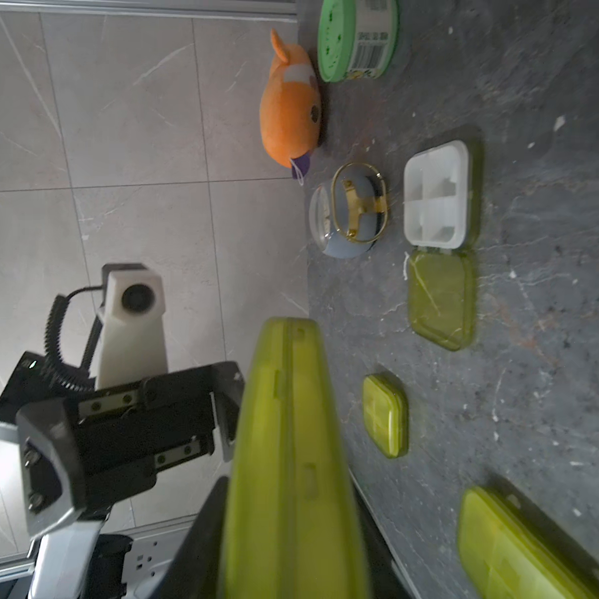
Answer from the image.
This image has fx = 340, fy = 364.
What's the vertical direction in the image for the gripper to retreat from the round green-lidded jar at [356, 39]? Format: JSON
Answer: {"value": "down"}
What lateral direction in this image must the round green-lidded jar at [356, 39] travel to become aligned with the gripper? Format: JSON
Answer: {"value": "left"}
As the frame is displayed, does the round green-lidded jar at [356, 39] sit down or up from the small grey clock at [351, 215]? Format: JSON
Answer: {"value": "up"}
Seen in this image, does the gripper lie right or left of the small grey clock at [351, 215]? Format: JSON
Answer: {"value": "left"}
